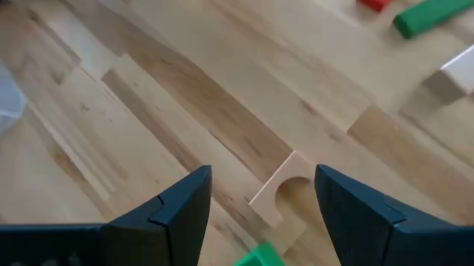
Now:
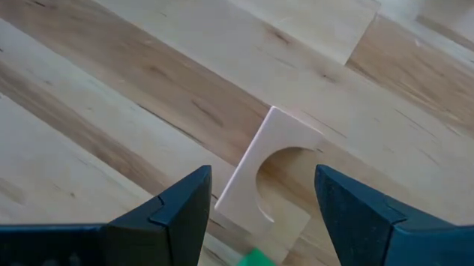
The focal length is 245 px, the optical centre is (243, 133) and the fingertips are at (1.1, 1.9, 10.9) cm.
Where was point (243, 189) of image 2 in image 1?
[267, 198]
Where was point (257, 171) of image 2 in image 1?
[277, 188]
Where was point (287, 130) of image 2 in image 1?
[301, 166]
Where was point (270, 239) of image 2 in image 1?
[277, 236]
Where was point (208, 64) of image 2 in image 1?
[259, 116]
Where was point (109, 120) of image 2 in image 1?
[190, 139]
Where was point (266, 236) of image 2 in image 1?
[276, 233]
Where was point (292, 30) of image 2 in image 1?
[315, 104]
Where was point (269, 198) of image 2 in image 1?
[283, 208]
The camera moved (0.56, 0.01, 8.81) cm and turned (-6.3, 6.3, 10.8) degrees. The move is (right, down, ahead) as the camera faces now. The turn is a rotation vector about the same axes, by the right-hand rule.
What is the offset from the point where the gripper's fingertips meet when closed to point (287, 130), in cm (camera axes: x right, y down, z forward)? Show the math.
Same point in image 1: (301, 166)
Lens distortion: small, but there's too little parallax to triangulate reliably
Estimated depth ≈ 15.0 cm
Right of the camera = (x - centre x) × depth / focal length = (287 - 243) × 15.0 / 245 = 2.7 cm
Down from the camera = (y - centre y) × depth / focal length = (130 - 133) × 15.0 / 245 = -0.2 cm
Offset = (right, down, depth) - fingertips = (2.7, -0.2, 15.0) - (1.1, 1.9, 10.9) = (1.6, -2.1, 4.1) cm
Is that point where the fingertips would close? no
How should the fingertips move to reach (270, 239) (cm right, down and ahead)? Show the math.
Same point in image 1: (277, 236)
Lens distortion: small
Without the rotation = (277, 236) rotated by (6.3, -6.3, -10.8) degrees = (264, 199)
Parallax in y = 199 - 239 = -40 px
Pixels from centre = 199 - 133 = 66 px
Depth = (focal length × move down - pixels from centre × move ahead) / parallax = (245 × 0.01 - 66 × 8.81) / (-40) = (2.45 - 581.46) / (-40) = -579.01 / (-40) = 14.5 cm
Right of the camera = (x - centre x) × depth / focal length = (270 - 243) × 14.5 / 245 = 1.6 cm
Down from the camera = (y - centre y) × depth / focal length = (239 - 133) × 14.5 / 245 = 6.3 cm
Offset = (right, down, depth) - fingertips = (1.6, 6.3, 14.5) - (1.1, 1.9, 10.9) = (0.5, 4.4, 3.6) cm
Is that point where the fingertips would close? no
